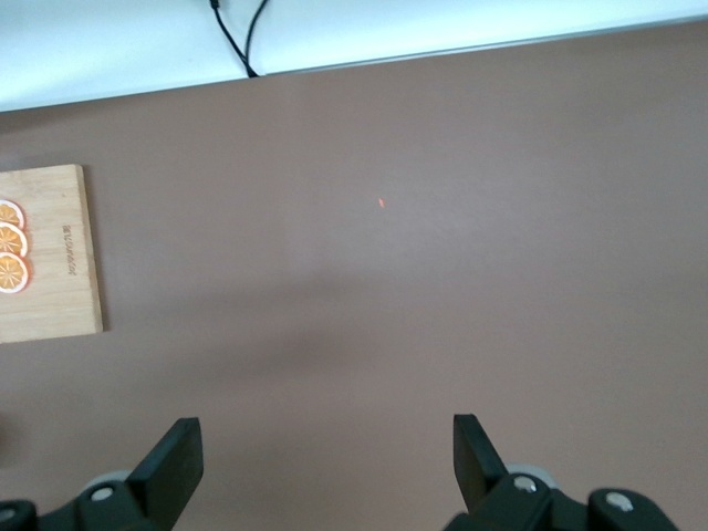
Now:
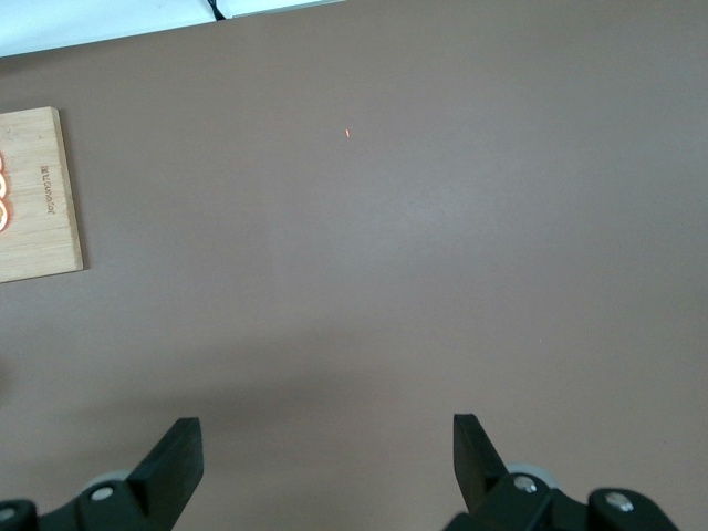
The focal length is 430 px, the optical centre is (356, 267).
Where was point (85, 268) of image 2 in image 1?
[105, 330]
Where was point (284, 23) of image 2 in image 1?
[320, 83]
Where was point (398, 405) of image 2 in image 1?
[422, 484]
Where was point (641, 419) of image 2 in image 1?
[675, 513]
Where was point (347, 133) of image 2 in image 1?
[382, 202]
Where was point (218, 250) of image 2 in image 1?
[242, 318]
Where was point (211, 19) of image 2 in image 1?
[243, 75]
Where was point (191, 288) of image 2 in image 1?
[214, 355]
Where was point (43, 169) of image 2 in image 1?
[65, 229]
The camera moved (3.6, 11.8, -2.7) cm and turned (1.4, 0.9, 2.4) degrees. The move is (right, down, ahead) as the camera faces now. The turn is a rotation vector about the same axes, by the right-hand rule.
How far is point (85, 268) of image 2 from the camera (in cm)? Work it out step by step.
In image 1: (105, 330)
Lens distortion: small
Corrected for the turn = (105, 330) rotated by (-1.4, -0.9, -2.4) degrees = (98, 352)
Parallax in y = 352 − 268 = 84 px
Pixels from centre = 352 − 267 = 85 px
Depth = (focal length × move down − pixels from centre × move ahead) / parallax = (430 × 11.8 − 85 × (-2.7)) / 84 = (5074 − (-229.5)) / 84 = 5303.5 / 84 = 63.1 cm
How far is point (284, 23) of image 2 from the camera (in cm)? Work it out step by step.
In image 1: (320, 83)
Lens distortion: small
Corrected for the turn = (320, 83) rotated by (-1.4, -0.9, -2.4) degrees = (306, 97)
Parallax in y = 97 − 23 = 74 px
Pixels from centre = 97 − 267 = -170 px
Depth = (focal length × move down − pixels from centre × move ahead) / parallax = (430 × 11.8 − (-170) × (-2.7)) / 74 = (5074 − 459) / 74 = 4615 / 74 = 62.4 cm
